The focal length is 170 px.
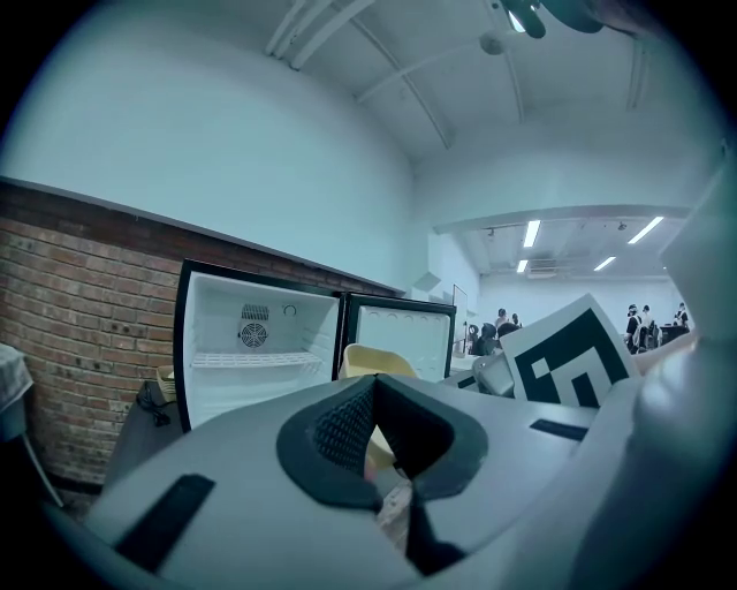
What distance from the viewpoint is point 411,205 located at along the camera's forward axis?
1.872m

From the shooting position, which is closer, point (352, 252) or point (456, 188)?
point (352, 252)

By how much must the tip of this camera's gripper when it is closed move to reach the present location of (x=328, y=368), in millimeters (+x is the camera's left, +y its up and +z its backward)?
(133, -179, -392)

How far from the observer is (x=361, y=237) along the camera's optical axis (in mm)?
1244

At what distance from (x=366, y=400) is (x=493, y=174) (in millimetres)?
2184

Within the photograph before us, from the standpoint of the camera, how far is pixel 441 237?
193.8cm

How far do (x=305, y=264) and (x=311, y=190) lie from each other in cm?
44.1

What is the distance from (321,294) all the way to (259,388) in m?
0.407

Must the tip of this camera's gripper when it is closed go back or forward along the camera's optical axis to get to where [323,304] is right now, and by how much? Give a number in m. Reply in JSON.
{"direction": "forward", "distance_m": 0.442}

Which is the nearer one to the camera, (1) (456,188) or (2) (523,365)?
(2) (523,365)

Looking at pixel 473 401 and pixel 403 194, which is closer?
pixel 473 401

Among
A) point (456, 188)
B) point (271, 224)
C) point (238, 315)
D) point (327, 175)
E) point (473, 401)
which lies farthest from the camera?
point (456, 188)

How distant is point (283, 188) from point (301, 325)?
2.344ft

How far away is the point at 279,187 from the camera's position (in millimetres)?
758

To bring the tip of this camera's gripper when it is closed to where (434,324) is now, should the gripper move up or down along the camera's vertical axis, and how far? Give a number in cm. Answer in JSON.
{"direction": "down", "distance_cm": 5.9}

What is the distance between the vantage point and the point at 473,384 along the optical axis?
121 millimetres

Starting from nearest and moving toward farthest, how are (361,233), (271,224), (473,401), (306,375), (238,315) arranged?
(473,401)
(238,315)
(306,375)
(271,224)
(361,233)

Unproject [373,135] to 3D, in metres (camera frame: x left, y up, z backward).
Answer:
(-0.040, 1.525, -1.342)

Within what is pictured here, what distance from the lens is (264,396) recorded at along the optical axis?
50.3 centimetres

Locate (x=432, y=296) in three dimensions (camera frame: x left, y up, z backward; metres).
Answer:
(-0.840, -0.054, -2.244)

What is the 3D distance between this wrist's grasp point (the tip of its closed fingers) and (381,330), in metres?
0.416

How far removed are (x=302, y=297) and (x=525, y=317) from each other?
19.272 ft

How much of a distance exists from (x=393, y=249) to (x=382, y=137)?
1.236 meters

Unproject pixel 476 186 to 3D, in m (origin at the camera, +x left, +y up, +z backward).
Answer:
(-1.101, 1.104, -1.466)

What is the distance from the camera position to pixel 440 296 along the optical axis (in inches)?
97.99

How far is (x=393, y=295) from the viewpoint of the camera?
5.700ft

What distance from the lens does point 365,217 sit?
1.277 metres
